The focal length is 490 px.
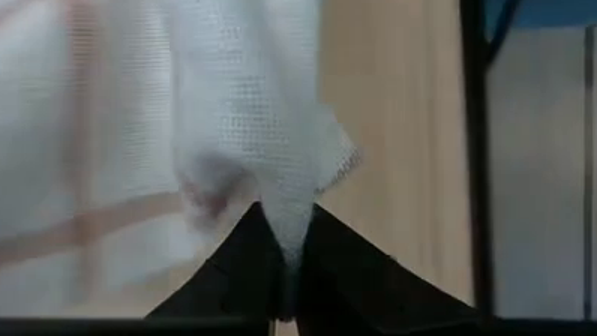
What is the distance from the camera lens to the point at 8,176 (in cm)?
11.4

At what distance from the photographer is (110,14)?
12.1 cm

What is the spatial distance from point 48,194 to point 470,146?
184 millimetres

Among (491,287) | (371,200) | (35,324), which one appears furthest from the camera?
(491,287)

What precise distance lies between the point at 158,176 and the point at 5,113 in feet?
0.144

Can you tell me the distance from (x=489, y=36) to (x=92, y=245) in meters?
0.193

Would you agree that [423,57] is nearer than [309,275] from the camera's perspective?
No

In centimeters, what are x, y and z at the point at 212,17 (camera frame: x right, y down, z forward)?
(-2.0, -3.5, 10.9)

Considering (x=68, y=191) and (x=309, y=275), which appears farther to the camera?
(x=68, y=191)

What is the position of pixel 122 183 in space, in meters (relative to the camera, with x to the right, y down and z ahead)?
(-0.050, 0.004, 0.133)

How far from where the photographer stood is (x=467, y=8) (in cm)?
21.5

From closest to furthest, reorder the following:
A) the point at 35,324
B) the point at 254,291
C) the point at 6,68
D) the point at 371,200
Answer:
1. the point at 35,324
2. the point at 254,291
3. the point at 6,68
4. the point at 371,200

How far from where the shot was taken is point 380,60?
189 millimetres

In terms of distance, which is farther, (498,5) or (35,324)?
(498,5)

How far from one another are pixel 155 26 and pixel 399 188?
0.123m

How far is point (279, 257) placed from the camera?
0.080 metres

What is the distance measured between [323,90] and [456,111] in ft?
0.260

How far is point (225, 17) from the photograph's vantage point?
0.358 ft

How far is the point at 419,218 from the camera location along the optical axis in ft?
0.722

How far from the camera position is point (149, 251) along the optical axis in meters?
0.142

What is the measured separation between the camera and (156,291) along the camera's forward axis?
0.146 meters

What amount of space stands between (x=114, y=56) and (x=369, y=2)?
0.099 m

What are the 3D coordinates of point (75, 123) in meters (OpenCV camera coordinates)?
(-0.059, -0.012, 0.122)
